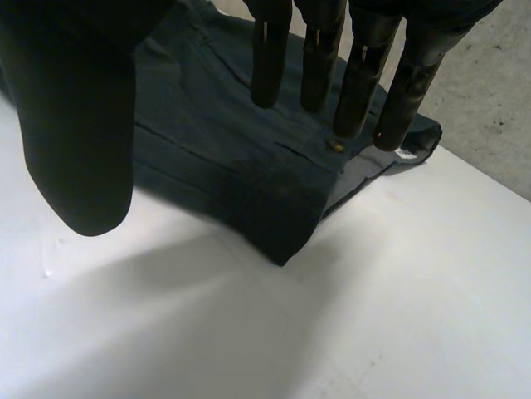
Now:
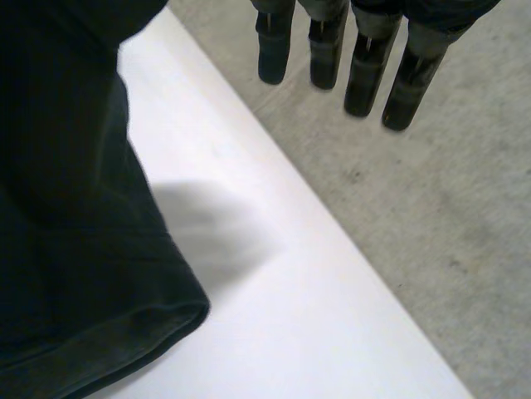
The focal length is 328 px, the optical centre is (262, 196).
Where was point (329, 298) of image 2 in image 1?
[515, 242]
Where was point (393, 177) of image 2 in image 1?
out of view
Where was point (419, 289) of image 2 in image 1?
out of view
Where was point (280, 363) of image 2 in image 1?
[494, 289]
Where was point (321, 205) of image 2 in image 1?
[468, 165]
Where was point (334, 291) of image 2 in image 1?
[517, 236]
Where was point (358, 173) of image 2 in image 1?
[501, 122]
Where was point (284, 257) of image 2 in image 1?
[457, 212]
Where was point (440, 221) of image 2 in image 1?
out of view
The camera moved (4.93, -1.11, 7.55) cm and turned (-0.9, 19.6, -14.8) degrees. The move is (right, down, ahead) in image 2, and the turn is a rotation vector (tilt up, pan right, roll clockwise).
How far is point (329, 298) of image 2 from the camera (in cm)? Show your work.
Same point in image 1: (515, 242)
Lens distortion: small
With the camera's turn undone = (515, 242) rotated by (0.9, -19.6, 14.8) degrees = (354, 270)
Parallax in y = 270 - 298 = -28 px
Pixels from centre = 270 - 196 = 74 px
Depth = (focal length * move down - pixels from centre * move ahead) / parallax = (328 * (-1.11) - 74 * 7.55) / (-28) = (-364.08 - 558.7) / (-28) = -922.78 / (-28) = 33.0 cm
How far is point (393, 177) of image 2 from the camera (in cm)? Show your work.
Same point in image 1: out of view, so can't triangulate
Depth ~ 52.7 cm
